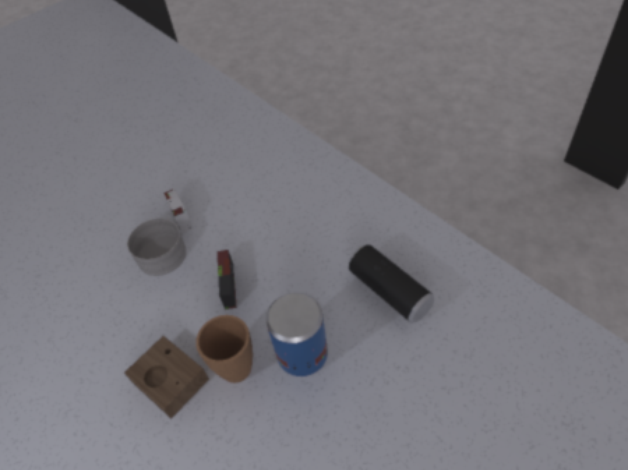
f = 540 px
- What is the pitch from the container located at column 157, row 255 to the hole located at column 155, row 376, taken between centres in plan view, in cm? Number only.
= 24
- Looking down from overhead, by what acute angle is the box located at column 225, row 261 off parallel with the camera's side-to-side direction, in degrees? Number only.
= 81
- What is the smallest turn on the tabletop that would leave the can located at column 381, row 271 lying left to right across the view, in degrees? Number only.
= 49
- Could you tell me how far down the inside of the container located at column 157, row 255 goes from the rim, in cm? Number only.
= 4
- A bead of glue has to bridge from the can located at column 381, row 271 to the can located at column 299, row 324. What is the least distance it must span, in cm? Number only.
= 10
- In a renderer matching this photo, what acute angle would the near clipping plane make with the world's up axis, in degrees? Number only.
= 51
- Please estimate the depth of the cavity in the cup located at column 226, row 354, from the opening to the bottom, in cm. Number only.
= 9
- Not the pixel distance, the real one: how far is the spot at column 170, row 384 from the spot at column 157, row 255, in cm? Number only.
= 26
